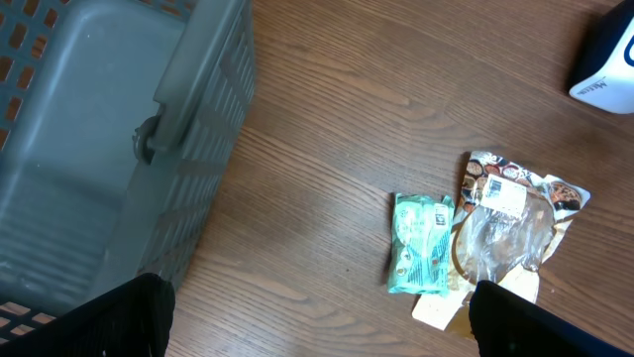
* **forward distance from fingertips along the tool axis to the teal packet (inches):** 10.1
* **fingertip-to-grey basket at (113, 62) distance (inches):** 16.3
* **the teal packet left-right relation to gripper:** right
